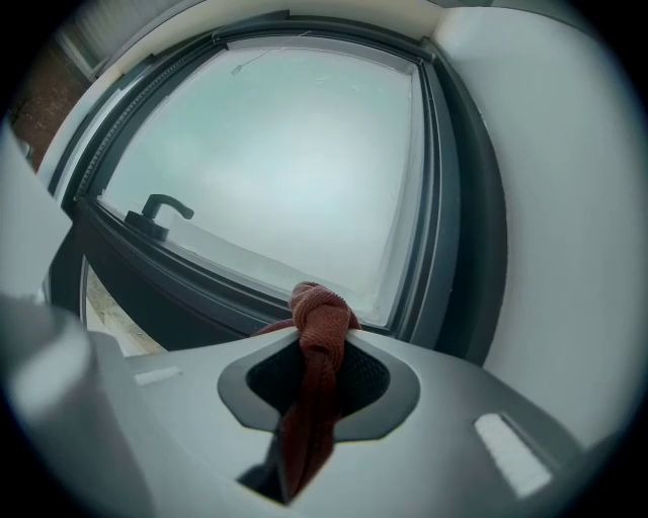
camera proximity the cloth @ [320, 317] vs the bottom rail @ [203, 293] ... The cloth
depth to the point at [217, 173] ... 20.5 cm
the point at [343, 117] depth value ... 23.7 cm
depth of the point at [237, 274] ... 17.4 cm
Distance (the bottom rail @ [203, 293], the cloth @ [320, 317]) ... 10.8 cm
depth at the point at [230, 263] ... 19.3 cm
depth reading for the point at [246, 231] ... 20.1 cm
